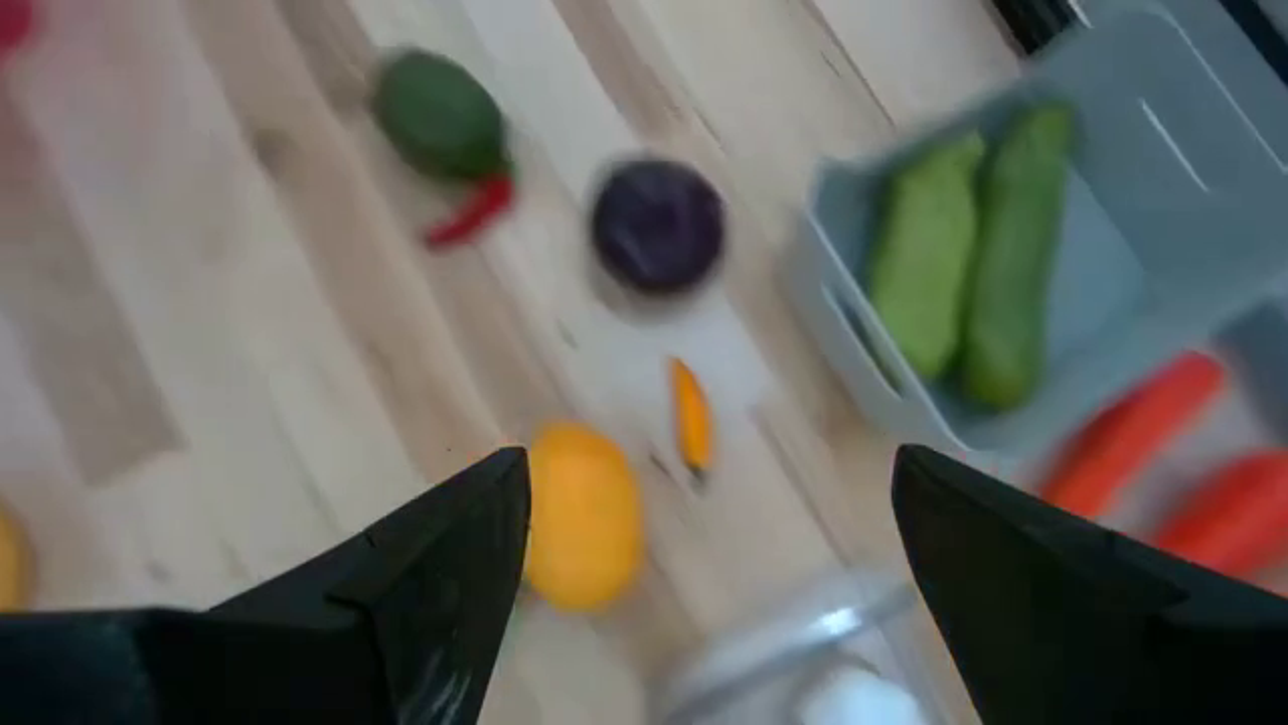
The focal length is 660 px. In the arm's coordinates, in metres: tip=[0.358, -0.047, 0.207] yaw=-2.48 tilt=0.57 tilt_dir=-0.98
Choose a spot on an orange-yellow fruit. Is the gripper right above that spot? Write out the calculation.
Orange-yellow fruit: at (584, 512)
Where the gripper would land: (658, 496)
Gap right in the image ≈ -0.032 m
Gap up in the image ≈ -0.007 m
Image right, in the arm's axes = (cos(yaw), sin(yaw)) = (cos(-2.48), sin(-2.48)) = (-0.789, -0.614)
Image up, in the arm's axes = (-sin(yaw), cos(yaw)) = (0.614, -0.789)
Move = gap right × image right + gap up × image up = -0.032 × (-0.789, -0.614) + (-0.007) × (0.614, -0.789) = (0.021, 0.025) m
New position = tip + move = (0.358, -0.047) + (0.021, 0.025) = (0.379, -0.022) m
Distance to move = √(0.021² + 0.025²) = 0.033 m
Lined up (within 0.02 m)? 0.033 ≥ 0.02, so no
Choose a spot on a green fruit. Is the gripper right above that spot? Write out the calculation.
Green fruit: at (437, 111)
Where the gripper would land: (658, 496)
Gap right in the image ≈ -0.103 m
Gap up in the image ≈ 0.170 m
Image right, in the arm's axes = (cos(yaw), sin(yaw)) = (cos(-2.48), sin(-2.48)) = (-0.789, -0.614)
Image up, in the arm's axes = (-sin(yaw), cos(yaw)) = (0.614, -0.789)
Move = gap right × image right + gap up × image up = -0.103 × (-0.789, -0.614) + 0.170 × (0.614, -0.789) = (0.186, -0.071) m
New position = tip + move = (0.358, -0.047) + (0.186, -0.071) = (0.544, -0.118) m
Distance to move = √(0.186² + (-0.071)²) = 0.199 m
Lined up (within 0.02 m)? 0.199 ≥ 0.02, so no
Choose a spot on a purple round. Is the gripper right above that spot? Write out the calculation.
Purple round: at (659, 222)
Where the gripper would land: (658, 496)
Gap right in the image ≈ -0.003 m
Gap up in the image ≈ 0.115 m
Image right, in the arm's axes = (cos(yaw), sin(yaw)) = (cos(-2.48), sin(-2.48)) = (-0.789, -0.614)
Image up, in the arm's axes = (-sin(yaw), cos(yaw)) = (0.614, -0.789)
Move = gap right × image right + gap up × image up = -0.003 × (-0.789, -0.614) + 0.115 × (0.614, -0.789) = (0.073, -0.089) m
New position = tip + move = (0.358, -0.047) + (0.073, -0.089) = (0.431, -0.136) m
Distance to move = √(0.073² + (-0.089)²) = 0.115 m
Lined up (within 0.02 m)? 0.115 ≥ 0.02, so no
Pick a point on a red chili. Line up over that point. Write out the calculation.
Red chili: at (473, 202)
Where the gripper would land: (658, 496)
Gap right in the image ≈ -0.094 m
Gap up in the image ≈ 0.146 m
Image right, in the arm's axes = (cos(yaw), sin(yaw)) = (cos(-2.48), sin(-2.48)) = (-0.789, -0.614)
Image up, in the arm's axes = (-sin(yaw), cos(yaw)) = (0.614, -0.789)
Move = gap right × image right + gap up × image up = -0.094 × (-0.789, -0.614) + 0.146 × (0.614, -0.789) = (0.164, -0.057) m
New position = tip + move = (0.358, -0.047) + (0.164, -0.057) = (0.522, -0.104) m
Distance to move = √(0.164² + (-0.057)²) = 0.174 m
Lined up before moving (within 0.02 m)? 0.174 ≥ 0.02, so no
